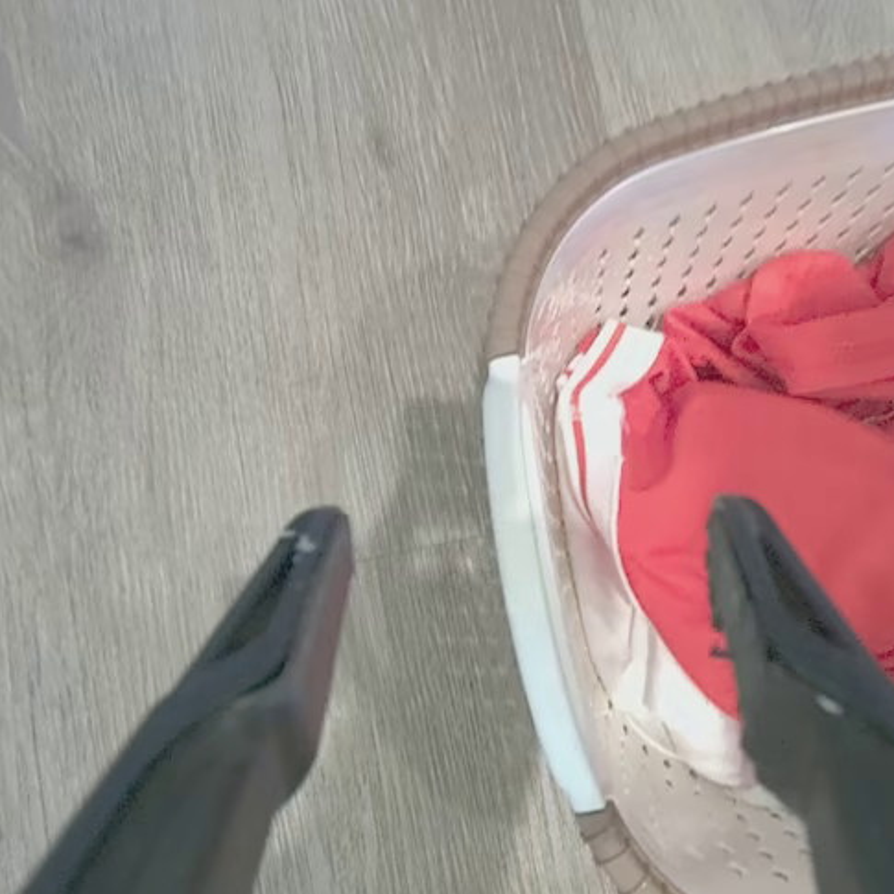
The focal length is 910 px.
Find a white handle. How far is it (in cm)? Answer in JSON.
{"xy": [524, 526], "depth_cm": 23.2}
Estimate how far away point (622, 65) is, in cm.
41.3
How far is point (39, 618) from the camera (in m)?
0.37
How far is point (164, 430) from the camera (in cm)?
38.6
